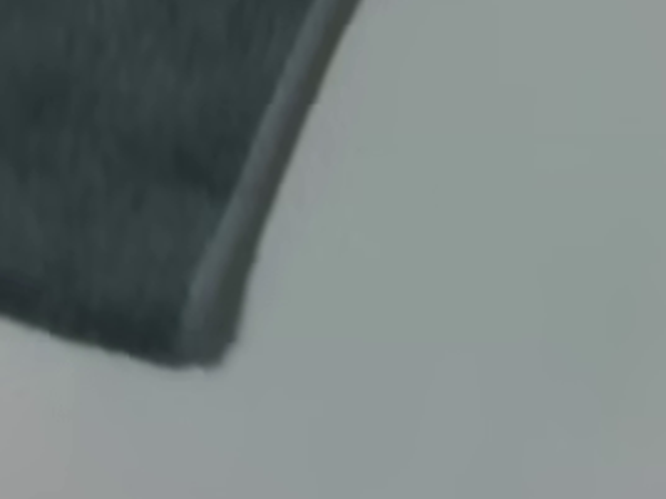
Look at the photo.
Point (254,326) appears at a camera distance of 379 mm.
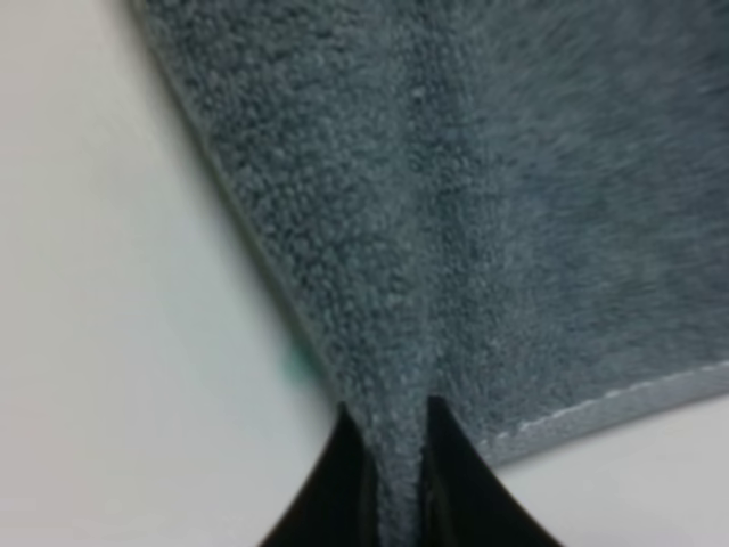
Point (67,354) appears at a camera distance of 125 mm.
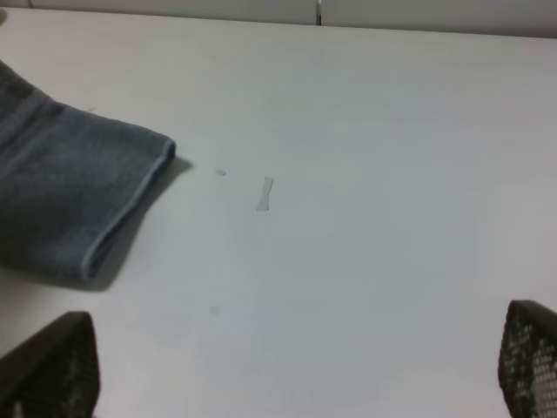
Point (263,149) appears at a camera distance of 503 mm.
